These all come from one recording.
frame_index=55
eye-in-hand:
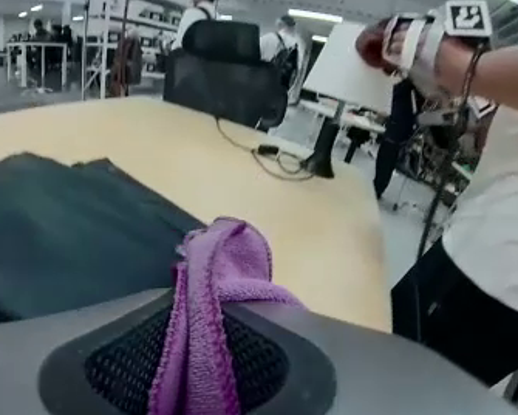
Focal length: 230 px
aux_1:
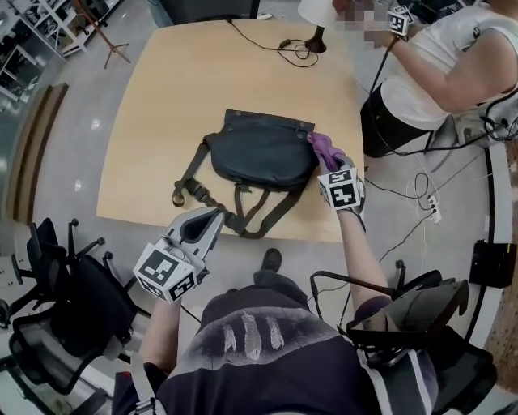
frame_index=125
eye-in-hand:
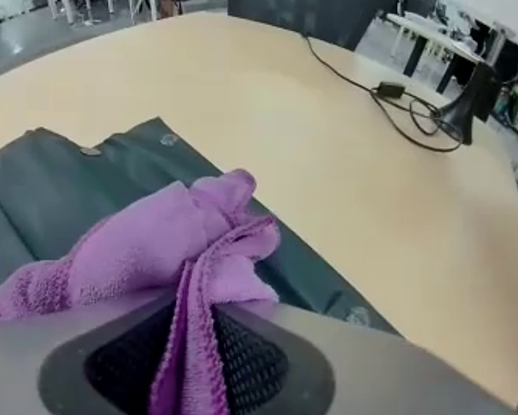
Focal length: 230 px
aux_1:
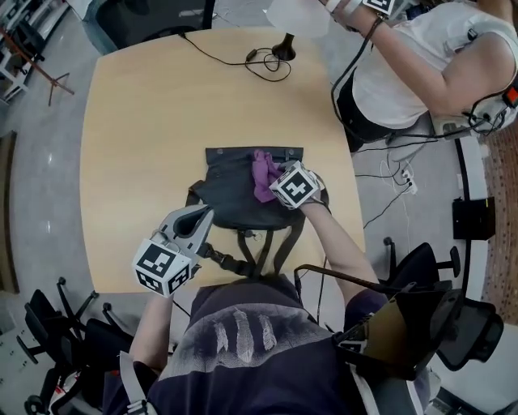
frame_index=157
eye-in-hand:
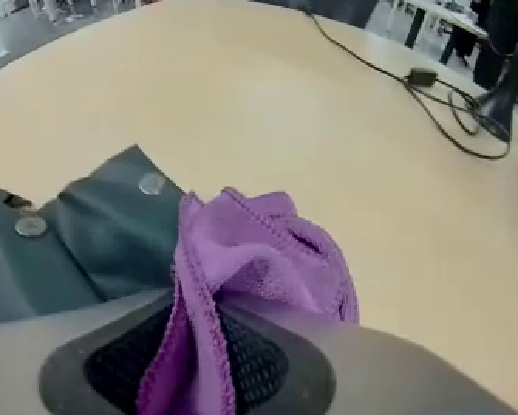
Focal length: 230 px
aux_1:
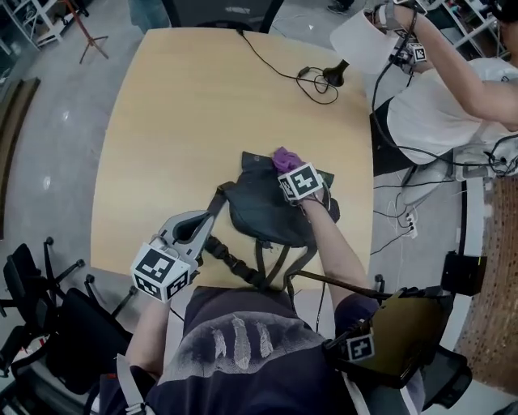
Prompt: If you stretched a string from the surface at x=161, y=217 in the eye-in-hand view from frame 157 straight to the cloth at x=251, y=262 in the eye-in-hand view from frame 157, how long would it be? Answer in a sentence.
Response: Taking depth into account, the surface at x=161, y=217 in the eye-in-hand view from frame 157 and the cloth at x=251, y=262 in the eye-in-hand view from frame 157 are 0.07 m apart.

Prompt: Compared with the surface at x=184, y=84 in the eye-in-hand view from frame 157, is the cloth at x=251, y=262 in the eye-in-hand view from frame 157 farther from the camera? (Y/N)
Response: N.

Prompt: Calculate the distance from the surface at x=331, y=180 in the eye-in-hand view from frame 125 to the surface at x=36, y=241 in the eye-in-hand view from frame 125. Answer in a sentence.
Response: The distance from the surface at x=331, y=180 in the eye-in-hand view from frame 125 to the surface at x=36, y=241 in the eye-in-hand view from frame 125 is 0.26 m.

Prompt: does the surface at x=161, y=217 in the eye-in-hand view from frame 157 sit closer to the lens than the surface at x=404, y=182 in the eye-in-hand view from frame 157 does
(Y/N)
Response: Y.

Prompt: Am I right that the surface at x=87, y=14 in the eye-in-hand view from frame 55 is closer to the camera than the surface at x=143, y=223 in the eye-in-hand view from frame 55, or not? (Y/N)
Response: N.

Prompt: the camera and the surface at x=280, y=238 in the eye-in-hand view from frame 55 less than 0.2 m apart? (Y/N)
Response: N.

